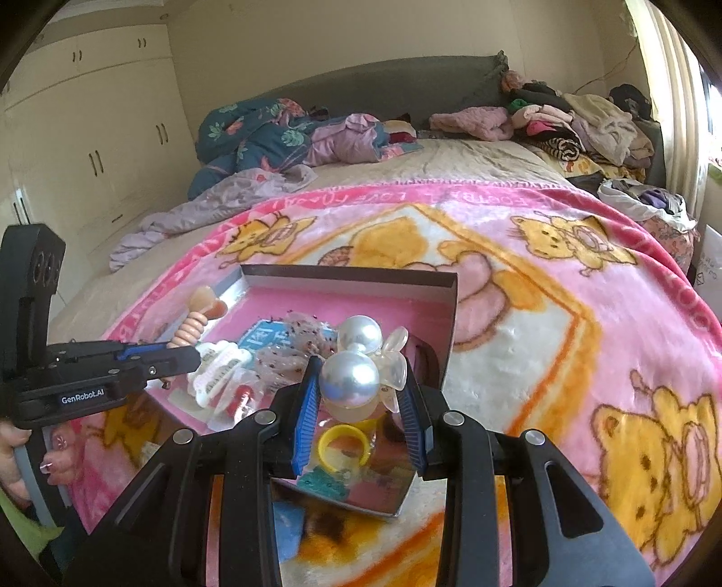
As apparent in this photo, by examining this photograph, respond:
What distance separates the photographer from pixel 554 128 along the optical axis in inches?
37.58

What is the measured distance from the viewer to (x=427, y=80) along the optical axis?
140.4 cm

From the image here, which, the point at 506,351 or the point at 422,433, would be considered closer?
the point at 422,433

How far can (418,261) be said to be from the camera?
1.207 feet

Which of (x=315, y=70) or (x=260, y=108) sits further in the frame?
(x=315, y=70)

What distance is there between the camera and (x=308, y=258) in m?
0.43

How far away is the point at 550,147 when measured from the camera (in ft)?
3.29

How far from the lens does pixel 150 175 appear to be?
1.80 metres

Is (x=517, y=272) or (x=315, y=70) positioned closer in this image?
(x=517, y=272)

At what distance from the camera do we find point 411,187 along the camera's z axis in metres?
0.63

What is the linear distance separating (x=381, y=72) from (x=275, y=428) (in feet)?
7.02

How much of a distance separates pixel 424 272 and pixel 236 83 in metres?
2.72

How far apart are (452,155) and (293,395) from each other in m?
1.14

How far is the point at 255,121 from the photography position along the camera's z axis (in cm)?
111.1

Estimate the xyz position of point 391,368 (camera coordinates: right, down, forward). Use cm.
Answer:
(1.3, 2.8, 10.8)

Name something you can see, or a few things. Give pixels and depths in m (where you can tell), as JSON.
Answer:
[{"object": "yellow ring", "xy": [341, 445]}, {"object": "tan ribbed hair clip", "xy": [194, 323], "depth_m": 0.175}, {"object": "pearl hair clip", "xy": [354, 370], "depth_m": 0.099}, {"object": "shallow grey box", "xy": [352, 276], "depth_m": 0.318}, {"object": "floral scrunchie", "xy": [289, 348], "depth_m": 0.241}]

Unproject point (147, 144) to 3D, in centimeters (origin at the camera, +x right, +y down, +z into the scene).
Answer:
(-190.6, -137.7, 166.8)

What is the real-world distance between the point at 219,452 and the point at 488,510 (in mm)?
72
